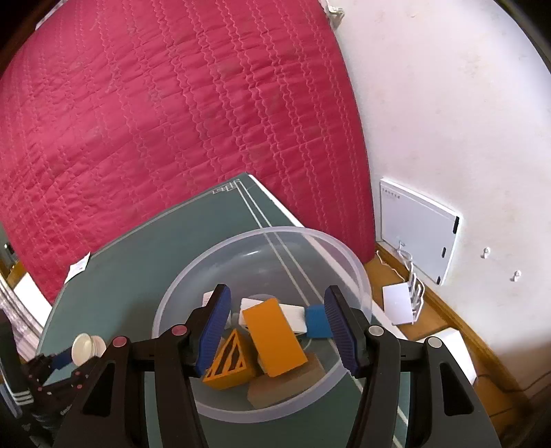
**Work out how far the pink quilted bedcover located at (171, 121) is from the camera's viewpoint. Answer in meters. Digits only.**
0.526

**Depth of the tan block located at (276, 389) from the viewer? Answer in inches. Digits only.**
4.9

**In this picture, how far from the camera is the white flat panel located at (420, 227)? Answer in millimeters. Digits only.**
681

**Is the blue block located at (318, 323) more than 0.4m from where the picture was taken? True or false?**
false

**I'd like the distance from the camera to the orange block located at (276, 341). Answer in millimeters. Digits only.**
143

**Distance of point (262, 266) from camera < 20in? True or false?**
true

